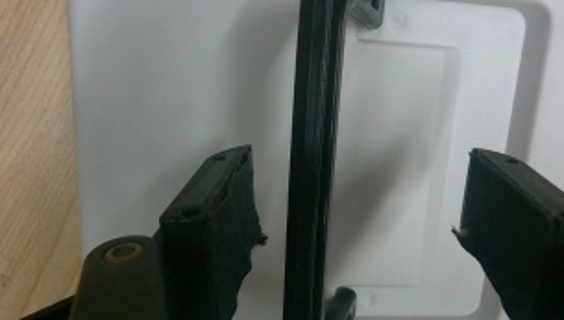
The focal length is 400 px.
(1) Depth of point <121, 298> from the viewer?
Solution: 6.2 cm
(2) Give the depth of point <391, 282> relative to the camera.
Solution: 14.1 cm
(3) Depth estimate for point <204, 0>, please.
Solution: 12.4 cm
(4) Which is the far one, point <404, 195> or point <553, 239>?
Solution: Point <404, 195>
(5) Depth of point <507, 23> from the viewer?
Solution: 12.3 cm
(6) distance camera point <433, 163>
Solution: 13.2 cm
